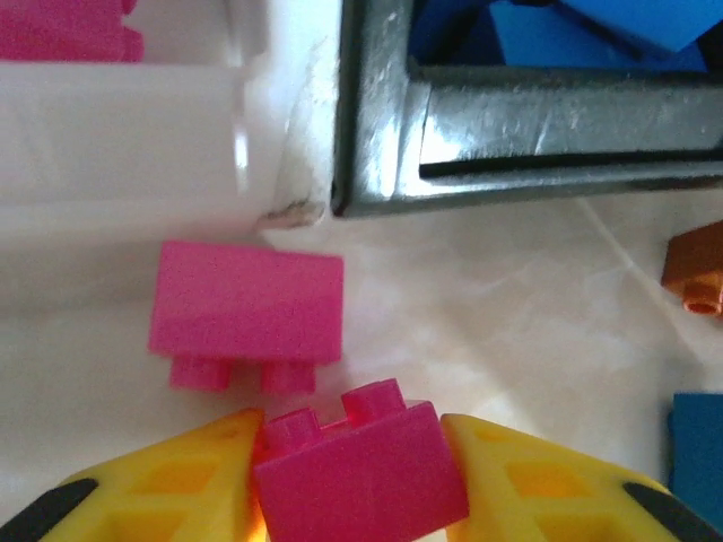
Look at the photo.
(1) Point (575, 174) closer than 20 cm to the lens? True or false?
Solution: true
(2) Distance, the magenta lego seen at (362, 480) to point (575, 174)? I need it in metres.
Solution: approximately 0.079 m
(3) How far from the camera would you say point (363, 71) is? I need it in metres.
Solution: approximately 0.070 m
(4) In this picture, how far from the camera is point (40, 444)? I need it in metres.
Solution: approximately 0.088 m
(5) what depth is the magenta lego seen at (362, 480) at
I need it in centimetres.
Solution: approximately 7.0 cm
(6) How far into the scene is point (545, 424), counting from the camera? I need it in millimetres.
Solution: approximately 117 mm
